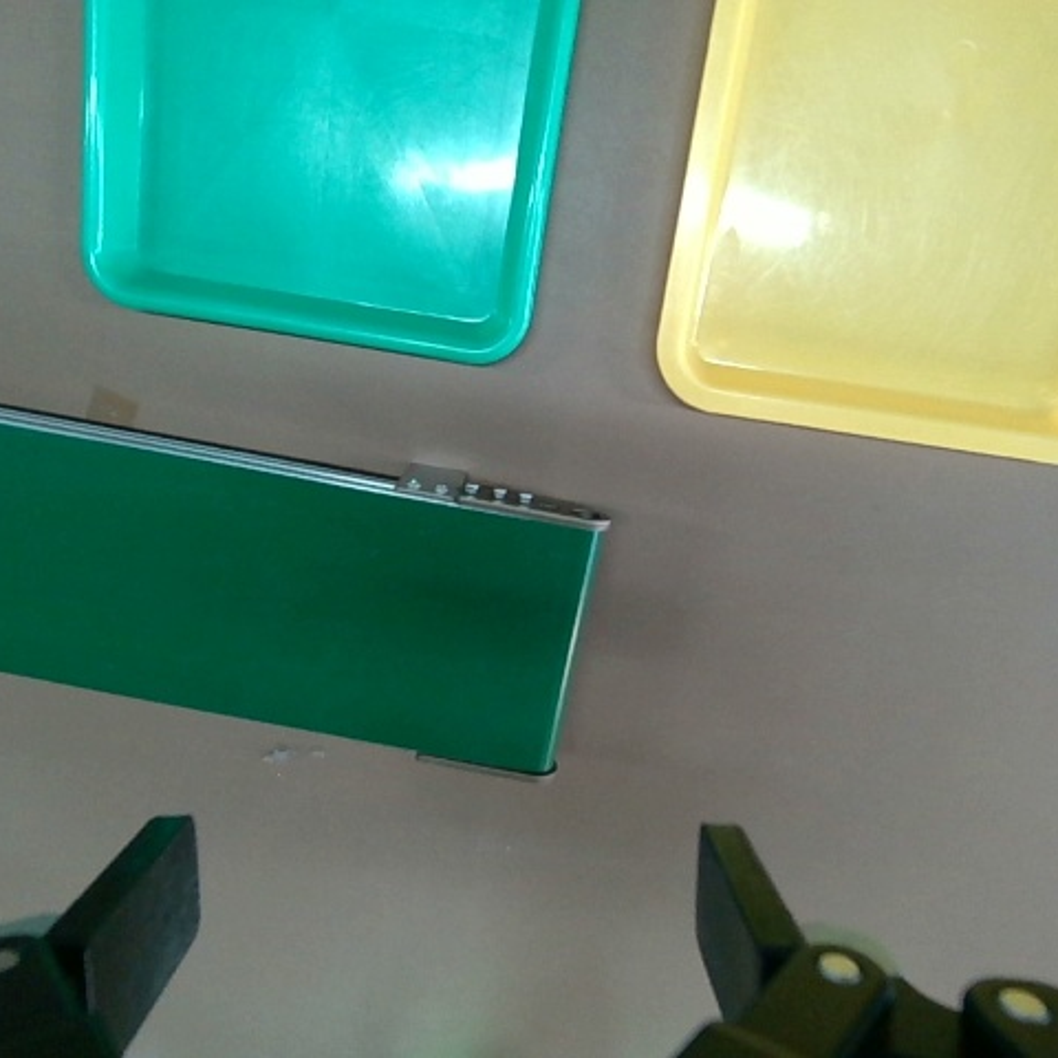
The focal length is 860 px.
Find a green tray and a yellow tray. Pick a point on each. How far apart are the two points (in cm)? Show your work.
Green tray: at (314, 166), depth ≈ 47.3 cm
Yellow tray: at (944, 219), depth ≈ 45.9 cm
Difference in the image plane ≈ 34.6 cm
Depth difference = 47.3 − 45.9 = 1.4 cm
Distance = √(difference in the image plane² + depth difference²) = √(34.6² + 1.4²) = 34.6 cm
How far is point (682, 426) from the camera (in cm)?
50.1
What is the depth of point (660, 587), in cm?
53.0
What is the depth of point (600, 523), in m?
0.454
